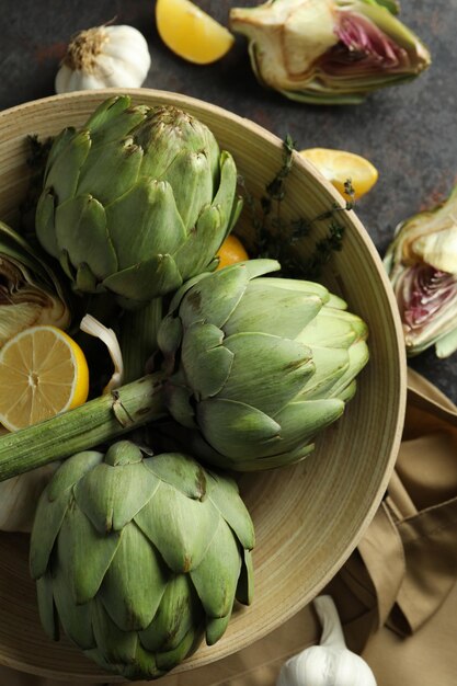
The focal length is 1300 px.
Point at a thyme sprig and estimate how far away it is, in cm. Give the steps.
Position in the image: (294, 230)
Opposite edges: (283, 141), (319, 275)
Apparent size = √((319 − 283)² + (275 − 141)²) = 139 px
Physical size ≈ 7.7 cm
Distance from the camera = focal length × physical size / apparent size = 1300 × 7.7 / 139 = 72.0 cm
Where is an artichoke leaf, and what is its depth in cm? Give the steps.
Position in the image: (134, 582)
Opposite edges: (129, 630), (136, 525)
Apparent size = √((136 − 129)² + (630 − 525)²) = 105 px
Physical size ≈ 5.0 cm
Distance from the camera = focal length × physical size / apparent size = 1300 × 5.0 / 105 = 61.9 cm
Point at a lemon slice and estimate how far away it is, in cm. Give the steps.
Position in the image: (343, 169)
Opposite edges: (300, 150), (375, 182)
Apparent size = √((375 − 300)² + (182 − 150)²) = 82 px
Physical size ≈ 5.0 cm
Distance from the camera = focal length × physical size / apparent size = 1300 × 5.0 / 82 = 79.3 cm
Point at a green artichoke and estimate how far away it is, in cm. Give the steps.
Position in the image: (140, 557)
Opposite edges: (116, 443), (164, 671)
Apparent size = √((164 − 116)² + (671 − 443)²) = 233 px
Physical size ≈ 11.2 cm
Distance from the camera = focal length × physical size / apparent size = 1300 × 11.2 / 233 = 62.5 cm
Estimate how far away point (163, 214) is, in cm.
61.9
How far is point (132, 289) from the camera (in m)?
0.644
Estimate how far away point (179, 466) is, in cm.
63.1
